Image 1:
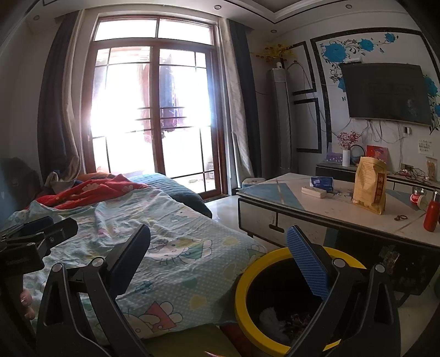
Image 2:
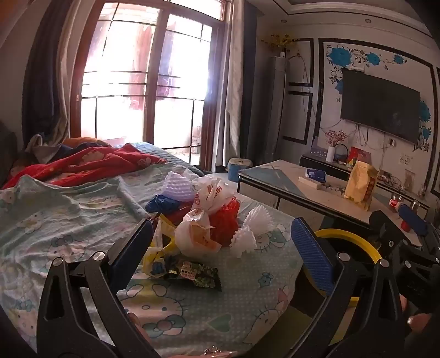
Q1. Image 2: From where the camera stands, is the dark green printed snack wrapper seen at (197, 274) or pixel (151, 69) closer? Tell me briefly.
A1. The dark green printed snack wrapper seen at (197, 274) is nearer the lens.

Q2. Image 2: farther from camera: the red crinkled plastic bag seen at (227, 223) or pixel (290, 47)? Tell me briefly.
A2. Pixel (290, 47), it's more distant.

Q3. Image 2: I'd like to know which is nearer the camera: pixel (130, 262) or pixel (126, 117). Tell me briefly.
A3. Pixel (130, 262) is nearer.

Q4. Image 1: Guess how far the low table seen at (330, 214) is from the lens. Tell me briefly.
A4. It's about 621 mm away.

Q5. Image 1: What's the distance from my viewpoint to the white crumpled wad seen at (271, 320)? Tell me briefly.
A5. It's roughly 282 mm from the lens.

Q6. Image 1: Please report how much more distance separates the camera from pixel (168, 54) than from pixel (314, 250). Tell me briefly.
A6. 1570 mm behind.

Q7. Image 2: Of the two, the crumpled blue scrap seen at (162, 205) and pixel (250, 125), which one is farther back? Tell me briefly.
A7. Pixel (250, 125), by depth.

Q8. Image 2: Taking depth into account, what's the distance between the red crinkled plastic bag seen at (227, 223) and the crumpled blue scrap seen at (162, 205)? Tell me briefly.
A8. I'd say 120 mm.

